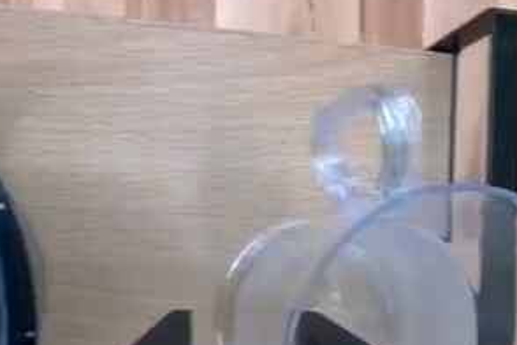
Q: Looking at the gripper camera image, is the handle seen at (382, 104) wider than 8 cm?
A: nope
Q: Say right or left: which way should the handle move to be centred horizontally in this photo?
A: left
